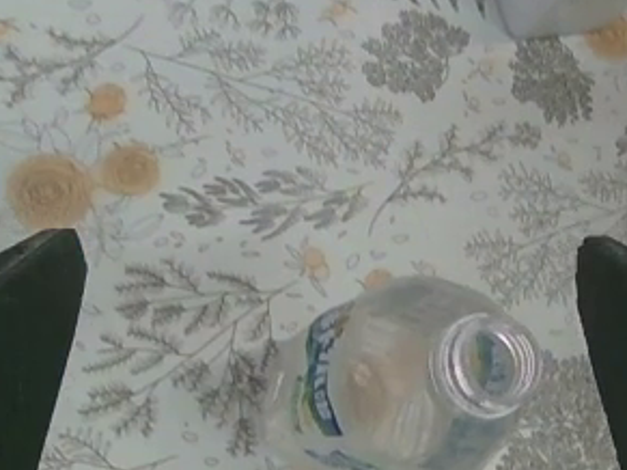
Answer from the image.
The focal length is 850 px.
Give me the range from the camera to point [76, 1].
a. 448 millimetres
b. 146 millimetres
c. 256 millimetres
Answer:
a.
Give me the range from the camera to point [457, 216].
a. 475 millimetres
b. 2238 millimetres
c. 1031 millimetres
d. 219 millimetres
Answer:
a.
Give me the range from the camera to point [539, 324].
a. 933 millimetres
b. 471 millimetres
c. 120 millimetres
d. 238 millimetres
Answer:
b.
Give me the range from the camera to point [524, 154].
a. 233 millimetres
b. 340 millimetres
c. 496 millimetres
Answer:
c.
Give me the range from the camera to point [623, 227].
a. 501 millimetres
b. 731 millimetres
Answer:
a.
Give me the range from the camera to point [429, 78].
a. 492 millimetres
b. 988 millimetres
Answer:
a.
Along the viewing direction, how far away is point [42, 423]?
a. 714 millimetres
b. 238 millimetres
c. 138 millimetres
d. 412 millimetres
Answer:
c.
